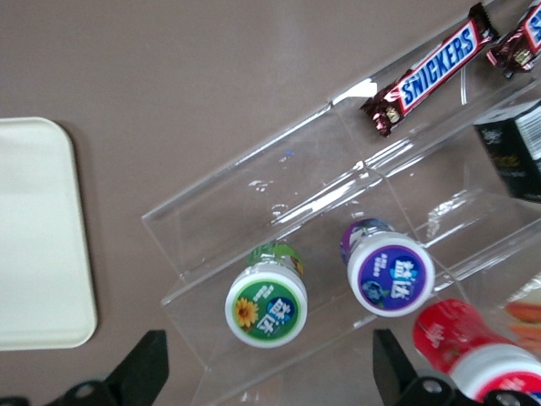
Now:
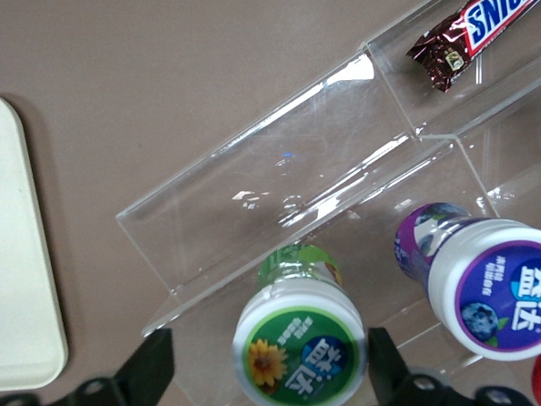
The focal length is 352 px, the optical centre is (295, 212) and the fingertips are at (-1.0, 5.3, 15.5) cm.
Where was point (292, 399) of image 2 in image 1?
[261, 335]
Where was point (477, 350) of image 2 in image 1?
[371, 309]
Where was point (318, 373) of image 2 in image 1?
[276, 320]
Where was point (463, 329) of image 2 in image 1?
[362, 296]
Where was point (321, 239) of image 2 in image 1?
[290, 240]
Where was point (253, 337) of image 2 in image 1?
[238, 296]
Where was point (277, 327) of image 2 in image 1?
[253, 290]
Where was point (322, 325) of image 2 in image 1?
[280, 290]
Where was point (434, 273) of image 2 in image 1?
[350, 263]
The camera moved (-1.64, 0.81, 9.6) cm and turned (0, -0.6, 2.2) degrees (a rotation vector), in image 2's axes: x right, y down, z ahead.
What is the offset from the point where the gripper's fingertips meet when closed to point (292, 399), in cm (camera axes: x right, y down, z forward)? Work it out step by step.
In image 1: (261, 335)
Lens distortion: small
Corrected for the turn = (261, 335) rotated by (0, 0.6, -2.2) degrees = (269, 336)
Parallax in y = 336 - 399 = -63 px
Pixels from centre = 336 - 212 = 124 px
Depth = (focal length · move down - pixels from centre · move ahead) / parallax = (352 · 0.81 - 124 · 9.6) / (-63) = (285.12 - 1190.4) / (-63) = -905.28 / (-63) = 14.4 cm
Right of the camera = (x - centre x) · depth / focal length = (292 - 295) · 14.4 / 352 = -0.1 cm
Down from the camera = (y - centre y) · depth / focal length = (399 - 212) · 14.4 / 352 = 7.7 cm
From the fingertips = (right, down, depth) - fingertips = (-0.1, 7.7, 14.4) - (-1.0, 5.3, 15.5) = (0.9, 2.4, -1.1) cm
Between the fingers? no
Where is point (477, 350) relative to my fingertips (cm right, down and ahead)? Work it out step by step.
In image 1: (371, 309)
Lens distortion: small
Corrected for the turn = (371, 309) rotated by (0, 0.6, -2.2) degrees = (379, 306)
Parallax in x = 379 - 477 = -98 px
Pixels from centre = 379 - 295 = 84 px
Depth = (focal length · move right - pixels from centre · move ahead) / parallax = (352 · (-1.64) - 84 · 9.6) / (-98) = (-577.28 - 806.4) / (-98) = -1383.68 / (-98) = 14.1 cm
Right of the camera = (x - centre x) · depth / focal length = (477 - 295) · 14.1 / 352 = 7.3 cm
Down from the camera = (y - centre y) · depth / focal length = (350 - 212) · 14.1 / 352 = 5.5 cm
From the fingertips = (right, down, depth) - fingertips = (7.3, 5.5, 14.1) - (-1.0, 5.3, 15.5) = (8.3, 0.2, -1.4) cm
Between the fingers? no
